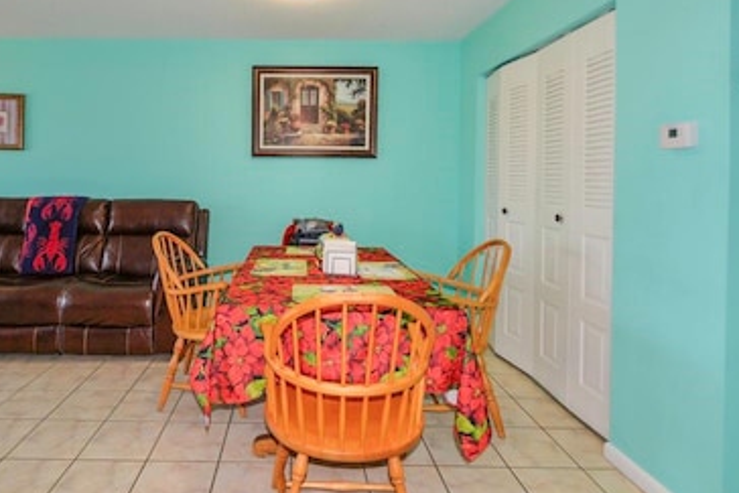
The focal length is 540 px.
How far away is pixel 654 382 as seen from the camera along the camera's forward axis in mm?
2269

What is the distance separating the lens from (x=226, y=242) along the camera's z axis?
4.45 meters

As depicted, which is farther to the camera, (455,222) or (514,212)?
(455,222)

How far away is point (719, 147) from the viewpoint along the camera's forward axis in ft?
6.36

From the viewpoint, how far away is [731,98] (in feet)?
6.24

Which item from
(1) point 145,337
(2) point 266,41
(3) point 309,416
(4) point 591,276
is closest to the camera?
(3) point 309,416

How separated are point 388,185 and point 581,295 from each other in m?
2.08

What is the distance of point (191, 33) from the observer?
4.07m

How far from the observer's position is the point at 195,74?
4.27 metres

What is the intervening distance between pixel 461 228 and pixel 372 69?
1.51 meters

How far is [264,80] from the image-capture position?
4.32 m

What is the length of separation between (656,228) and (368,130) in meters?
2.68

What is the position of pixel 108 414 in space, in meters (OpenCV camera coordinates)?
(-1.33, 0.85, 2.60)

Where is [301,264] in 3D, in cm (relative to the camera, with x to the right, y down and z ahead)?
(-36, 9, 266)

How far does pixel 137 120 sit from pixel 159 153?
331mm

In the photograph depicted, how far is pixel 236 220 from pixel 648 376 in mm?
3152

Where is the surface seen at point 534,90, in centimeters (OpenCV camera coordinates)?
(96, -95, 337)

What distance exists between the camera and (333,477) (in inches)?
90.2

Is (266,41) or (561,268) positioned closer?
(561,268)

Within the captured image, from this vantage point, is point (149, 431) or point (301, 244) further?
point (301, 244)

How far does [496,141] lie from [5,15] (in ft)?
12.0

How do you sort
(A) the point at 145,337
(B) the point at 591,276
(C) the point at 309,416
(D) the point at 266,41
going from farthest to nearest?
(D) the point at 266,41 → (A) the point at 145,337 → (B) the point at 591,276 → (C) the point at 309,416

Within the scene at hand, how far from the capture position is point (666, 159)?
85.8 inches
